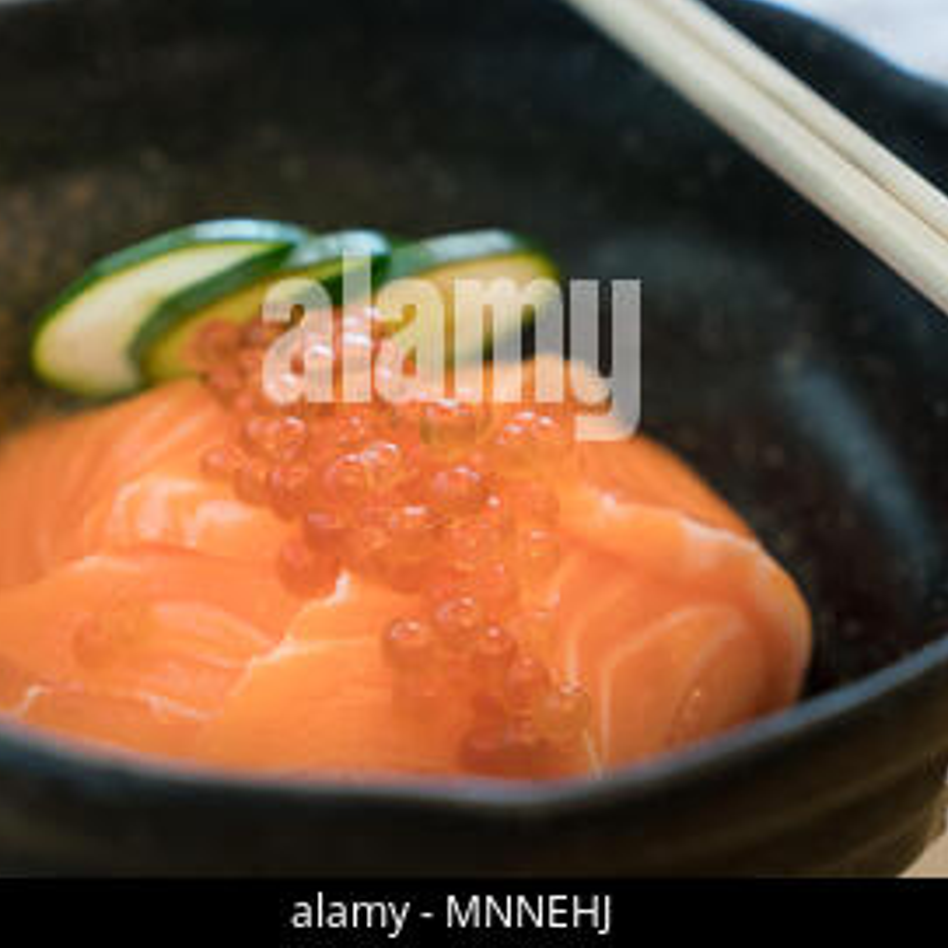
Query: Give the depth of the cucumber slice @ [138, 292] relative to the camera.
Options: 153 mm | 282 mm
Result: 282 mm
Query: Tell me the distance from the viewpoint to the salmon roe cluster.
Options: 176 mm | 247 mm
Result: 247 mm
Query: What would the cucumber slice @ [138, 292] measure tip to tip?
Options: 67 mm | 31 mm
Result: 31 mm
